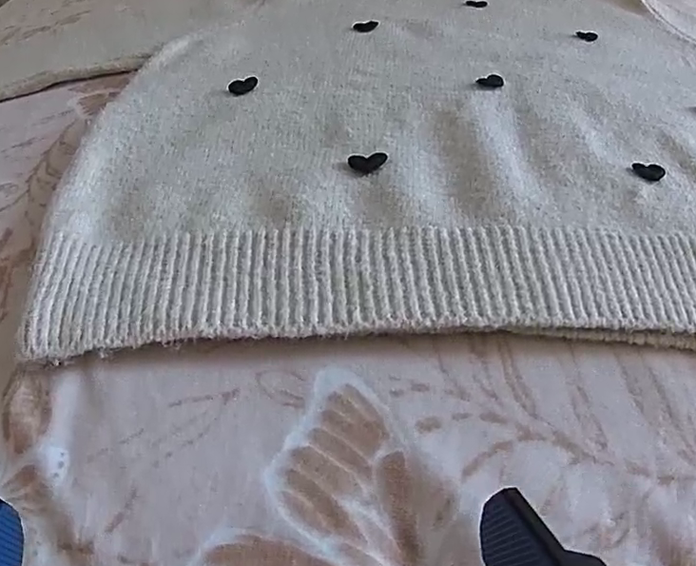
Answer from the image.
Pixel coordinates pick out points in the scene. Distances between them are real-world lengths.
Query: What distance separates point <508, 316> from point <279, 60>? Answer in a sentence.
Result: Going straight from point <508, 316> to point <279, 60> covers 0.274 m.
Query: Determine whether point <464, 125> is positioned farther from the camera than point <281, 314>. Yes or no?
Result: Yes
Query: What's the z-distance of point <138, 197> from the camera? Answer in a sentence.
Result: Point <138, 197> lies at roughly 0.278 m from the camera.
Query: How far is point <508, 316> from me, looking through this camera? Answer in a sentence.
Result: Relative to the camera, point <508, 316> sits at a depth of 0.210 m.
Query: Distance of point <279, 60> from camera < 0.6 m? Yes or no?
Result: Yes
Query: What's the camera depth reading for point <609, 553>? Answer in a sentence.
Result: The distance from the camera to point <609, 553> is 0.154 m.
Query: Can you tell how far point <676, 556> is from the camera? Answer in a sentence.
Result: The depth of point <676, 556> is 0.150 m.
